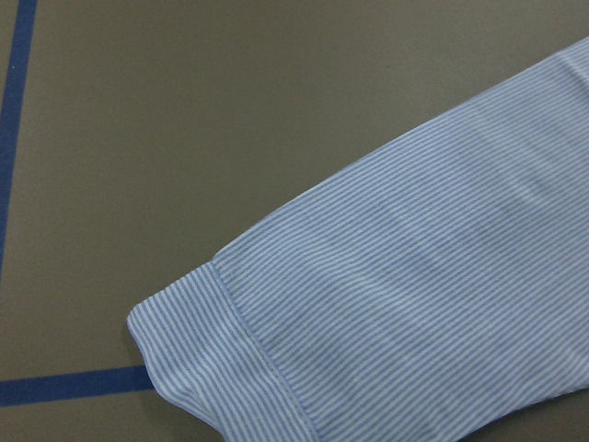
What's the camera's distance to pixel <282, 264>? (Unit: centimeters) 17.9 centimeters
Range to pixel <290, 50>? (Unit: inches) 8.8 inches
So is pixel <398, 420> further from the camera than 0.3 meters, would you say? nope
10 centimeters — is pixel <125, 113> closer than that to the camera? nope
